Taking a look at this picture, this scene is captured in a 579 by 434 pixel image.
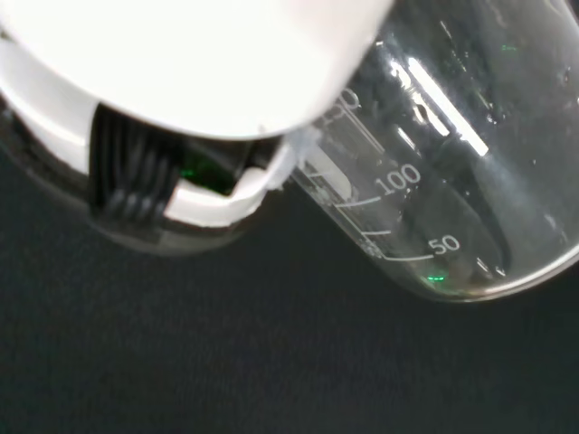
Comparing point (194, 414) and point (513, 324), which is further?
point (513, 324)

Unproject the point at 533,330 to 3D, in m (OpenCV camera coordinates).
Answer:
(0.154, 0.072, 0.355)

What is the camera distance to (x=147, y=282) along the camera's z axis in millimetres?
270

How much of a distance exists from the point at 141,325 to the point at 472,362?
202 mm

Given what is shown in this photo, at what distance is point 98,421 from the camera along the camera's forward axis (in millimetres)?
272

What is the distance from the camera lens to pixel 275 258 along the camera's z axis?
0.290m

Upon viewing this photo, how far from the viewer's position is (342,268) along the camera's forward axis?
0.997 ft

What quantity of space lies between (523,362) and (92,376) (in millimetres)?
259

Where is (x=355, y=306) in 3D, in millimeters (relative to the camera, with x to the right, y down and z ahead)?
(35, 50, 311)

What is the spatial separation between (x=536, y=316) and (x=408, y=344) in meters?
0.091

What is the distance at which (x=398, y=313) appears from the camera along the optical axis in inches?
12.66

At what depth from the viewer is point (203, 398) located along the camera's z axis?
0.946ft

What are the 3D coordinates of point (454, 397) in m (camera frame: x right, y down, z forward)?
(0.100, 0.110, 0.342)

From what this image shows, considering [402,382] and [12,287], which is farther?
[402,382]

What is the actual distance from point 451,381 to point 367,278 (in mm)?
91

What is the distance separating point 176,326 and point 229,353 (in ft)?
0.105

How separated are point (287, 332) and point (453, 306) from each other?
0.106 metres

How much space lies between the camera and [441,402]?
1.112 feet

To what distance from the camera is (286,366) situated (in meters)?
0.302

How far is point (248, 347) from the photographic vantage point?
11.55 inches
